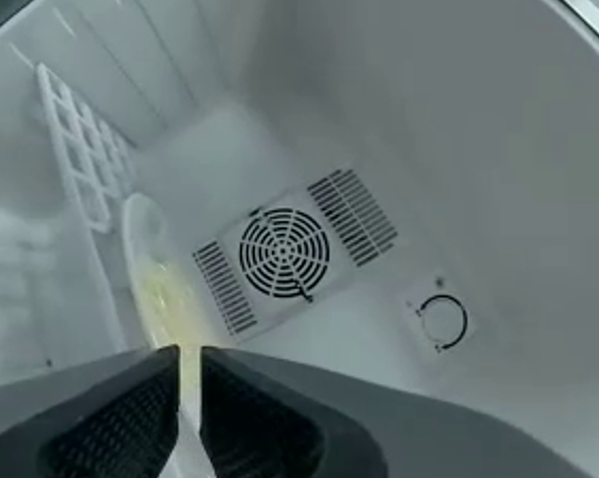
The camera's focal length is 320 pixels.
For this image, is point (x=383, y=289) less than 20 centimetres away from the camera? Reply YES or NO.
NO

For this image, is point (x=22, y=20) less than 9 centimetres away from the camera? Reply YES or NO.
NO

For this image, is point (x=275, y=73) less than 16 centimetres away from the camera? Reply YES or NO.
NO

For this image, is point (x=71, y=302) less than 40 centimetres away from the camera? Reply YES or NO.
YES

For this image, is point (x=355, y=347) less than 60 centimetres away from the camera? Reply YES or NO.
YES

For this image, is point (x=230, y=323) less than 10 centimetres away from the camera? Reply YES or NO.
NO

